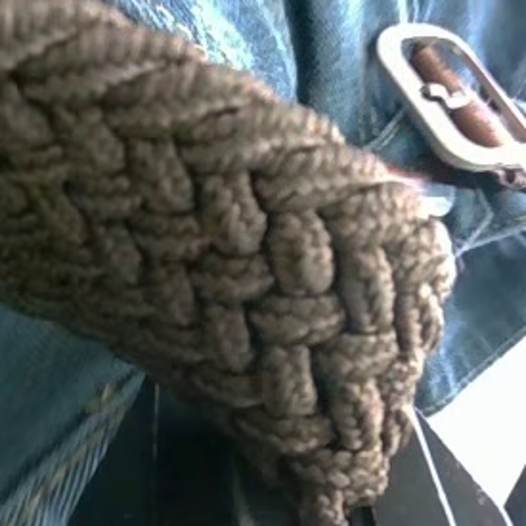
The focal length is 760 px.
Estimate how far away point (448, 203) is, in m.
0.204
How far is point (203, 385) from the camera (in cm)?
6.2
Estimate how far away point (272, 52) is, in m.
0.161
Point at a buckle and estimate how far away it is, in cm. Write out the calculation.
Pixel: (479, 140)
Edges: (392, 26), (508, 168)
Span in the image = √((508 - 392)² + (168 - 26)²) = 183 px
Physical span ≈ 4.8 cm
Distance = focal length × physical span / span in the image = 760 × 4.8 / 183 = 19.9 cm
